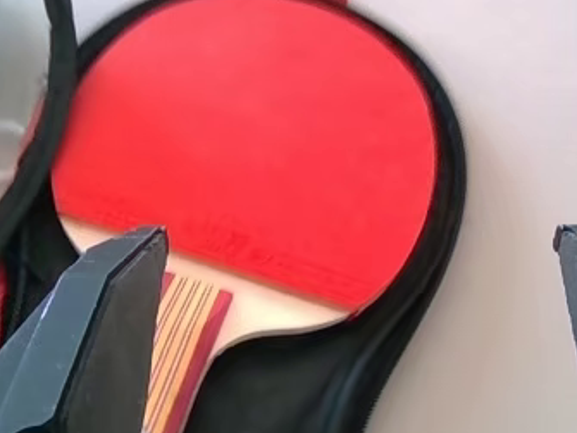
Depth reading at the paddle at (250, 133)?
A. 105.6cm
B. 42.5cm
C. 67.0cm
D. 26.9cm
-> D.
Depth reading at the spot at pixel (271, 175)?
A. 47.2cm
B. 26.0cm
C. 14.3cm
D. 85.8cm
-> B.
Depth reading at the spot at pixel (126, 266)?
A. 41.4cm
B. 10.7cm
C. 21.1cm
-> B.
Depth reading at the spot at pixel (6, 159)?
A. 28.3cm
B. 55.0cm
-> A.
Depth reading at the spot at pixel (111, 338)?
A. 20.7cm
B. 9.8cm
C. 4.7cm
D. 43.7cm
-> B.
